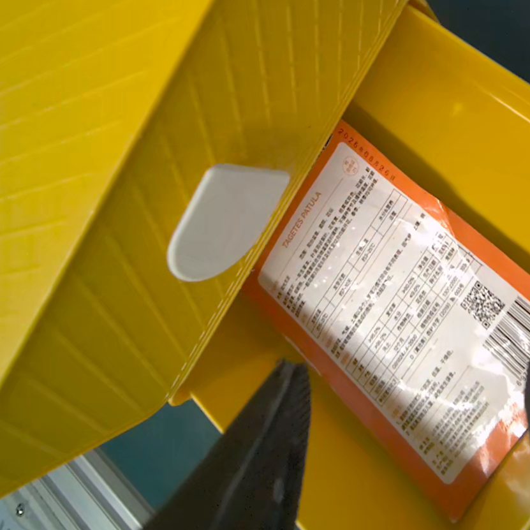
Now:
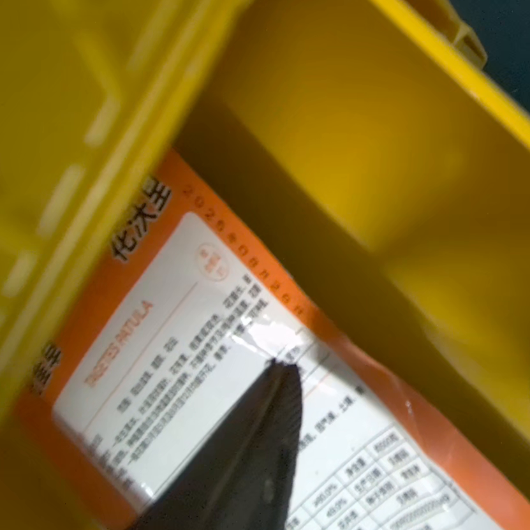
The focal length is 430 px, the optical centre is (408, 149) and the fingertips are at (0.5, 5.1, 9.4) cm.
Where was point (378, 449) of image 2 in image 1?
[433, 248]
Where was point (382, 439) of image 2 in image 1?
[435, 240]
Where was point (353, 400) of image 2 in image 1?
[419, 222]
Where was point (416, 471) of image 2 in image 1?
[452, 252]
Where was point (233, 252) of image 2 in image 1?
[361, 157]
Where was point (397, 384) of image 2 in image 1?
[436, 206]
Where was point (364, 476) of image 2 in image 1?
[427, 266]
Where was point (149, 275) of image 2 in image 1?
[319, 178]
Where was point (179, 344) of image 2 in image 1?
[334, 211]
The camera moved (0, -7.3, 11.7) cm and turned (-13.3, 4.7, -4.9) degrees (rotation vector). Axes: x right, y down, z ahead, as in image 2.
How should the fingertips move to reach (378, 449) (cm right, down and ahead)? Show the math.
Match in image 1: (433, 248)
Lens distortion: small
Corrected for the turn = (433, 248) rotated by (13.3, -4.7, 4.9) degrees = (393, 147)
Parallax in y = 147 - 449 = -302 px
Pixels from centre = 147 - 149 = -2 px
Depth = (focal length * move down - pixels from centre * move ahead) / parallax = (430 * (-7.3) - (-2) * 11.7) / (-302) = (-3139 - (-23.4)) / (-302) = -3115.6 / (-302) = 10.3 cm
Right of the camera: about -0.7 cm
Down from the camera: about 6.7 cm
Offset = (right, down, depth) - fingertips = (-0.7, 6.7, 10.3) - (0.5, 5.1, 9.4) = (-1.2, 1.6, 0.9) cm
Between the fingers? no
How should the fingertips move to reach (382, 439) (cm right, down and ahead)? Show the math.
Match in image 1: (435, 240)
Lens distortion: small
Corrected for the turn = (435, 240) rotated by (13.3, -4.7, 4.9) degrees = (396, 139)
Parallax in y = 139 - 439 = -300 px
Pixels from centre = 139 - 149 = -10 px
Depth = (focal length * move down - pixels from centre * move ahead) / parallax = (430 * (-7.3) - (-10) * 11.7) / (-300) = (-3139 - (-117)) / (-300) = -3022 / (-300) = 10.1 cm
Right of the camera: about -0.6 cm
Down from the camera: about 6.4 cm
Offset = (right, down, depth) - fingertips = (-0.6, 6.4, 10.1) - (0.5, 5.1, 9.4) = (-1.1, 1.3, 0.7) cm
Between the fingers? maybe
